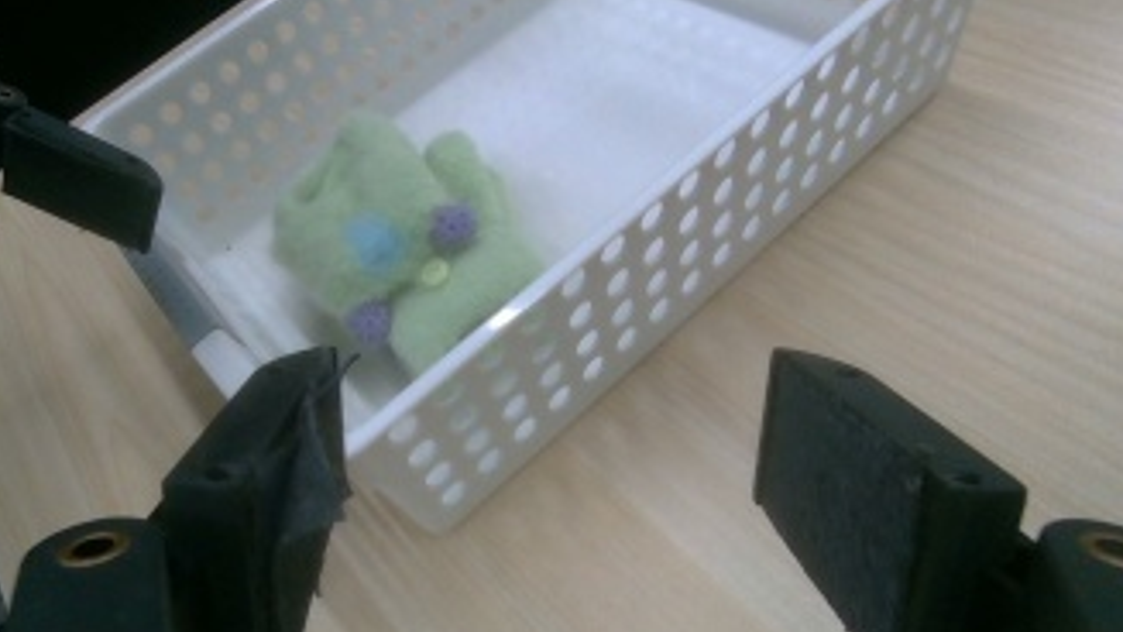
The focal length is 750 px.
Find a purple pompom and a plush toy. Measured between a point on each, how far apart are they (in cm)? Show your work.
Purple pompom: pixel (455, 218), depth: about 25.4 cm
Plush toy: pixel (406, 252), depth: about 25.6 cm
Difference in the image plane: about 2.0 cm
Depth difference = 25.6 - 25.4 = 0.2 cm
Total distance = sqrt(difference in the image plane^2 + depth difference^2) = sqrt(2.0^2 + 0.2^2) = 2.0 cm
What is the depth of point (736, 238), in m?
0.24
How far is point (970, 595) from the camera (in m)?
0.07
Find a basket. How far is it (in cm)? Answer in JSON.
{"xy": [667, 73], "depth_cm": 33.9}
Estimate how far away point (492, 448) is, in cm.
22.6
